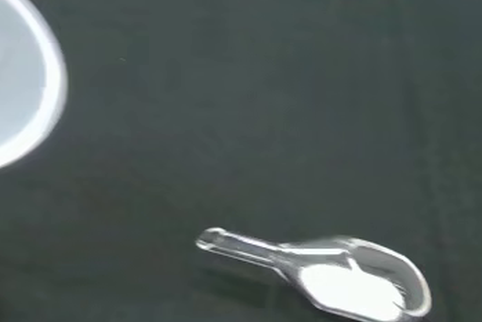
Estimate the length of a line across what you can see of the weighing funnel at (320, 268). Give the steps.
True size ≈ 10.6 cm
Edges: (204, 233), (431, 302)
Apparent size = √((431 − 204)² + (302 − 233)²) = 237 px
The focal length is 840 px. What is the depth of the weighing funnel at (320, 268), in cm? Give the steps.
Depth = focal length × true size / apparent size = 840 × 10.6 / 237 = 37.6 cm
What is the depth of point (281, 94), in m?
0.47
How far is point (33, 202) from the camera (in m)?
0.39
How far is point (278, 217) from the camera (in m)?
0.41
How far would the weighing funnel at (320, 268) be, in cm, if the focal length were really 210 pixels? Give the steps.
Depth = focal length × true size / apparent size = 210 × 10.6 / 237 = 9.4 cm
